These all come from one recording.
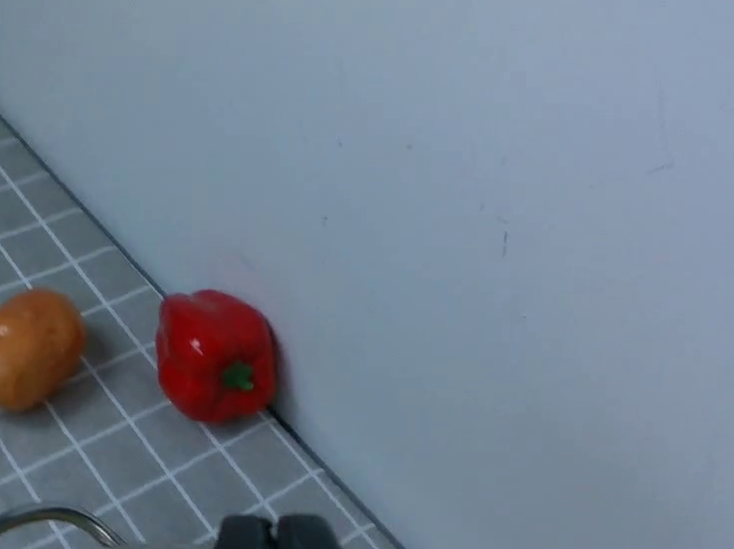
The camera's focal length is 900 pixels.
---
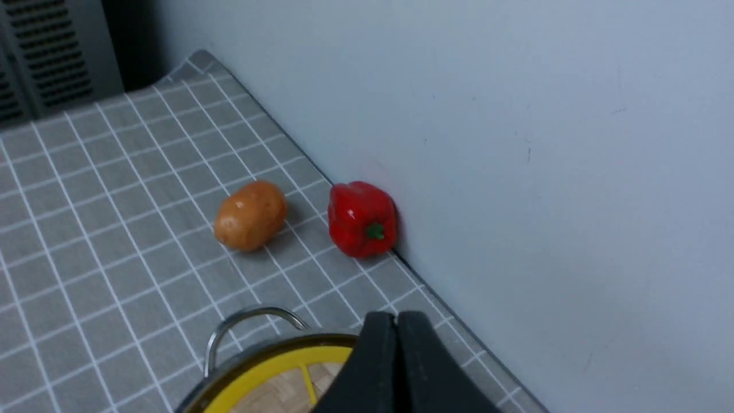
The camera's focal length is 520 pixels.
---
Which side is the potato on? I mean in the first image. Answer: Left.
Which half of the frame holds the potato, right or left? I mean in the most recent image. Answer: Left.
